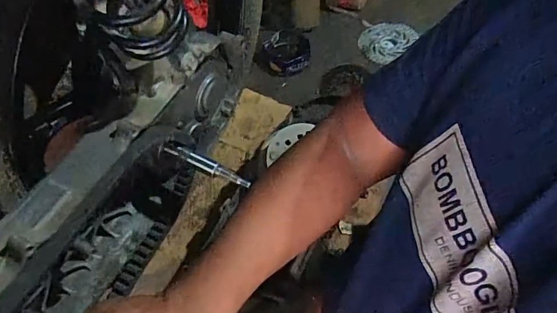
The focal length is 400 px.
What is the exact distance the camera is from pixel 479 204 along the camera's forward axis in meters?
0.243

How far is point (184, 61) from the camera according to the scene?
1.192 feet

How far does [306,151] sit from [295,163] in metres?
0.016

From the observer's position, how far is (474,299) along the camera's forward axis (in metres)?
0.250

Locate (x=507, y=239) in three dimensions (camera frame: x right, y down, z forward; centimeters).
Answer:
(12.6, 4.6, 22.3)

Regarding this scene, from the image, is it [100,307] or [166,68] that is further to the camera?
[166,68]

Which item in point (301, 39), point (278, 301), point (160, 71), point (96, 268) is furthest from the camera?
point (301, 39)

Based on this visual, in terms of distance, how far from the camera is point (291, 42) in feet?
5.787

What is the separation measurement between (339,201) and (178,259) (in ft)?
1.124

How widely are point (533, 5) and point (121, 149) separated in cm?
30.7

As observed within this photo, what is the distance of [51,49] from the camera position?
1.318 ft

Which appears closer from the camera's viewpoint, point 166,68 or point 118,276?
point 166,68

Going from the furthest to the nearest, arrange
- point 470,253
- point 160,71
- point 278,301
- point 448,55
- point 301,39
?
point 301,39, point 278,301, point 160,71, point 448,55, point 470,253

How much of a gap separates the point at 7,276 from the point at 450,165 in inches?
12.08

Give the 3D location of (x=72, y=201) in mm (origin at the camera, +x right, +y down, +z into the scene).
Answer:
(-155, 34, 304)

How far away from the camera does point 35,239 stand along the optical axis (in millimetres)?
285

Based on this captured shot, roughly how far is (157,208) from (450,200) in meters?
0.313

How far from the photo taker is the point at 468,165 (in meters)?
0.253

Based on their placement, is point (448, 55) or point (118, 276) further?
point (118, 276)

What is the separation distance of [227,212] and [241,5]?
302 millimetres

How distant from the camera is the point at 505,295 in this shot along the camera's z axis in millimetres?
224

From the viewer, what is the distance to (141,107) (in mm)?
359

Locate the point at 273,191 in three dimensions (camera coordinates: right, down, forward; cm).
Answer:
(-0.4, 3.2, 36.7)
